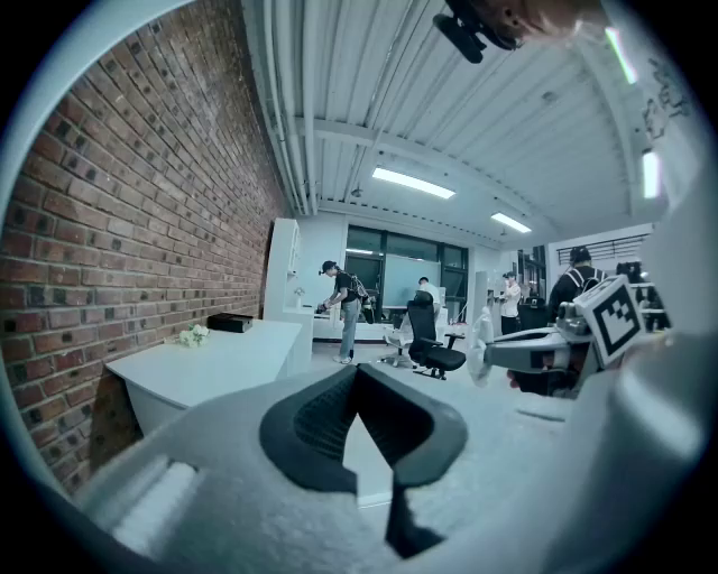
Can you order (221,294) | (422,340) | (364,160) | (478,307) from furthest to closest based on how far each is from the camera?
(478,307)
(364,160)
(422,340)
(221,294)

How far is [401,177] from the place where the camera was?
1840mm

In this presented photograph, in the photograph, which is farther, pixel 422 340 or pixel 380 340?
pixel 380 340

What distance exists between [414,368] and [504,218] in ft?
9.777

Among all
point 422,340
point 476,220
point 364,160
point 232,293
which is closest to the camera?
point 232,293

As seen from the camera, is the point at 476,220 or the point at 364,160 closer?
the point at 364,160

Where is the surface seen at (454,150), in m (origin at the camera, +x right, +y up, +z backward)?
(1.206, 1.712, -1.647)

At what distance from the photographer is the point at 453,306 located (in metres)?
4.186

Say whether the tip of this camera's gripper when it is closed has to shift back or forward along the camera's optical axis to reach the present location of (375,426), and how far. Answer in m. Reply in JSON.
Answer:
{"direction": "back", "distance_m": 0.028}

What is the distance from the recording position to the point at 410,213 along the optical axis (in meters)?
3.577

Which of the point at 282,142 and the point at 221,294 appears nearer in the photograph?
the point at 221,294

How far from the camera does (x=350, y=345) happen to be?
7.953 ft

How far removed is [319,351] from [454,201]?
12.199 feet

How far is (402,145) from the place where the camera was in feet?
5.137

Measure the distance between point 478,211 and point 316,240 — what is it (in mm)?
3402

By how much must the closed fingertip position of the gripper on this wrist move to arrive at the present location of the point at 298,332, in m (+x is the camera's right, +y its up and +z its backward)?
(-0.468, -0.304, -1.112)

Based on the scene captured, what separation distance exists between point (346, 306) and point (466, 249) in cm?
394.0

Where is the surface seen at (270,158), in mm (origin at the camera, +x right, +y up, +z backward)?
(-963, 1382, -1466)

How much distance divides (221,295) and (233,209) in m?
0.654

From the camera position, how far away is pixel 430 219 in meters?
3.712

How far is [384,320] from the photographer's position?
3.855 m

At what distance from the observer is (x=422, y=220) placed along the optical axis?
375.0cm

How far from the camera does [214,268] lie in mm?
935

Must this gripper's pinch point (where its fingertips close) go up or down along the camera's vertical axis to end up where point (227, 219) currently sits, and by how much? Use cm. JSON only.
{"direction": "up", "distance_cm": 52.7}

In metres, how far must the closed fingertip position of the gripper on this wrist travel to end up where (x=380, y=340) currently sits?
3.571

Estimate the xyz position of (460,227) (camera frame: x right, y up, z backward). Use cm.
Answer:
(257.2, 149.5, -383.6)

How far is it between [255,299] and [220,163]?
139.2 centimetres
